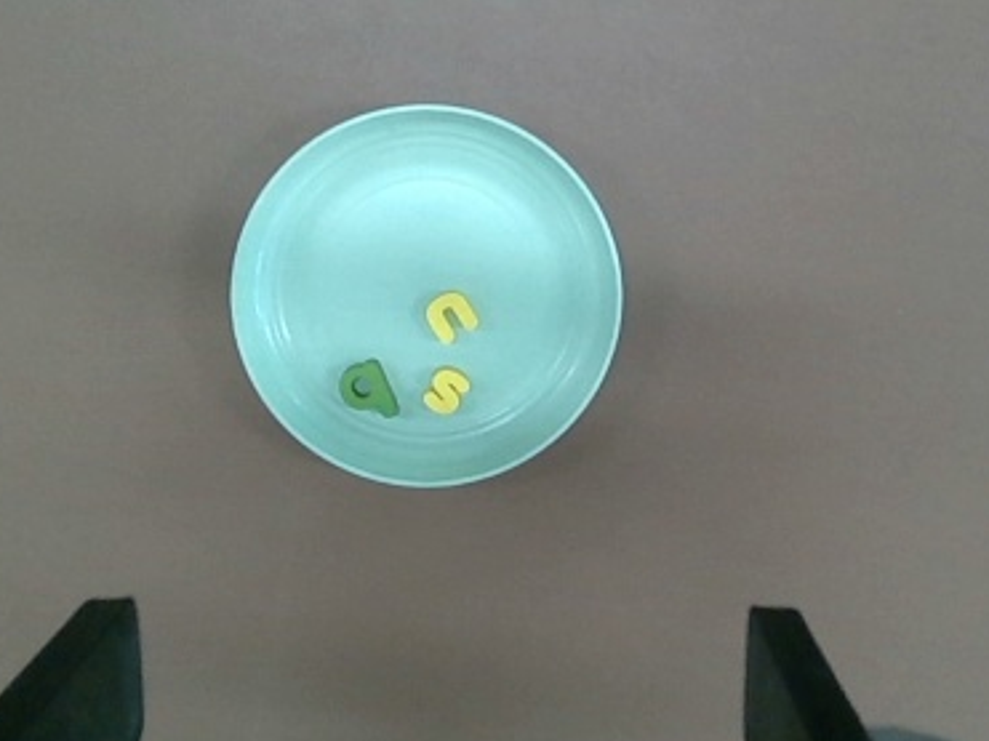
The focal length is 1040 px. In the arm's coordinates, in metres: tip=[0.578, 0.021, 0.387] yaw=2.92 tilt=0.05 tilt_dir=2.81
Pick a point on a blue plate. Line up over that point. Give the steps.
Blue plate: pixel (427, 267)
Where the gripper would land: (459, 282)
Error right in the picture ≈ -0.016 m
Error up in the picture ≈ 0.008 m
Picture right, in the arm's axes = (cos(yaw), sin(yaw)) = (cos(2.92), sin(2.92)) = (-0.976, 0.220)
Picture up, in the arm's axes = (-sin(yaw), cos(yaw)) = (-0.220, -0.976)
Move = error right × picture right + error up × picture up = -0.016 × (-0.976, 0.220) + 0.008 × (-0.220, -0.976) = (0.014, -0.011) m
Target = tip + move = (0.578, 0.021) + (0.014, -0.011) = (0.592, 0.010) m
Length of the move = √(0.014² + (-0.011)²) = 0.018 m
Lined up to begin with (within 0.02 m)? 0.018 < 0.02, so yes
